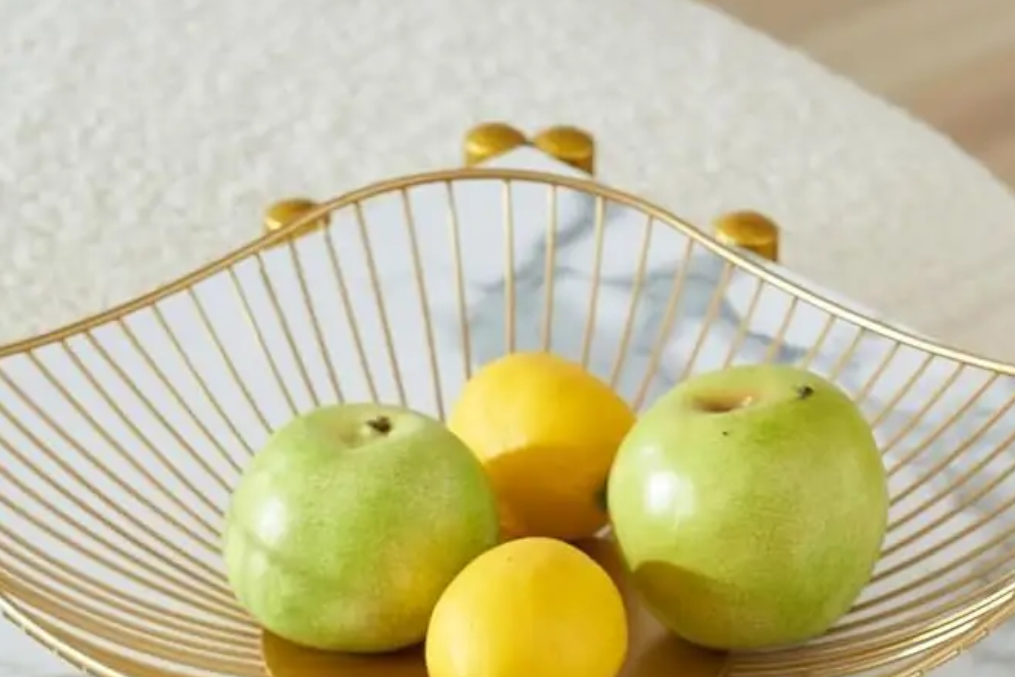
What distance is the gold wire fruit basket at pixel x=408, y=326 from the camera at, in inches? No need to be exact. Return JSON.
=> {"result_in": 68}
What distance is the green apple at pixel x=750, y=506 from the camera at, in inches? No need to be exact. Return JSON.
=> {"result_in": 58}
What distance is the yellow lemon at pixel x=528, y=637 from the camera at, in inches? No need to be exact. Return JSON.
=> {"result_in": 57}
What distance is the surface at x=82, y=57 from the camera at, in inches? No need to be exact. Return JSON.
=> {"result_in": 81}
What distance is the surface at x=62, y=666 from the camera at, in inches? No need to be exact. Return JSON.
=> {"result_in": 61}
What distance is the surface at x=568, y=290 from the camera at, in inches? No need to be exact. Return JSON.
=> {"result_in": 68}
